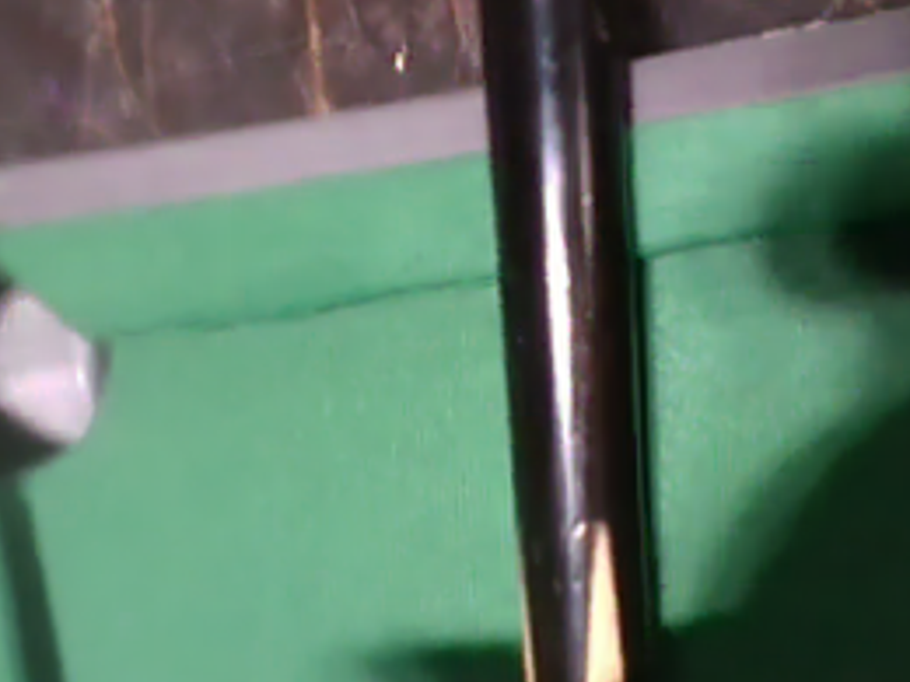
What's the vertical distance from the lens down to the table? 30.6cm
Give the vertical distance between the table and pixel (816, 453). 5.7cm
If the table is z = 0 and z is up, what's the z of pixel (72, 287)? 7.1cm
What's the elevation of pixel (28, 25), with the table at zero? 0.0cm
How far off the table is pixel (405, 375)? 5.7cm
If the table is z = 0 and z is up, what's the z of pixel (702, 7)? 0.0cm
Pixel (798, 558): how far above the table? 5.6cm
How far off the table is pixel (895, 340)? 5.7cm
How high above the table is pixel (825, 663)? 5.6cm
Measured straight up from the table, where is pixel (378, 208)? 7.2cm
